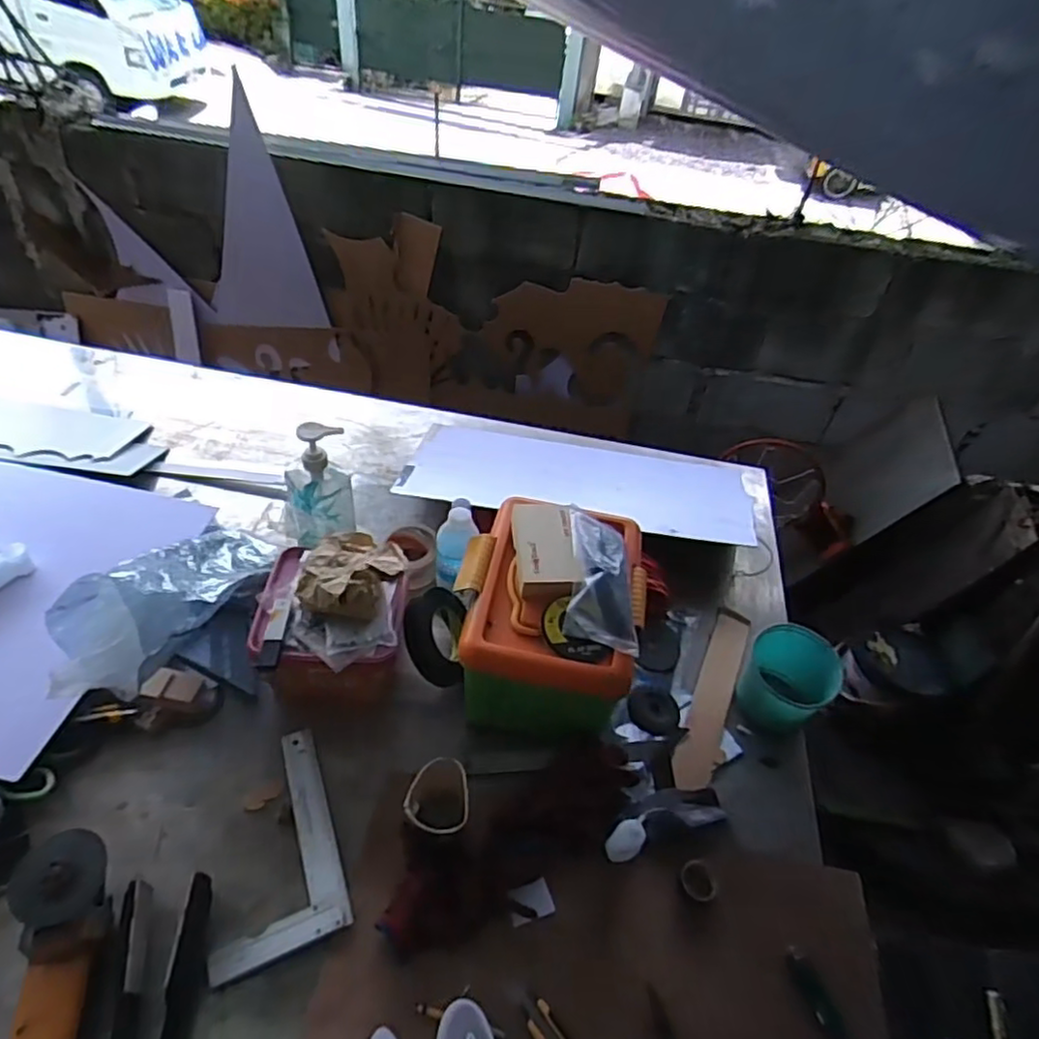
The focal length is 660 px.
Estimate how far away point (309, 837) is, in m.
0.767
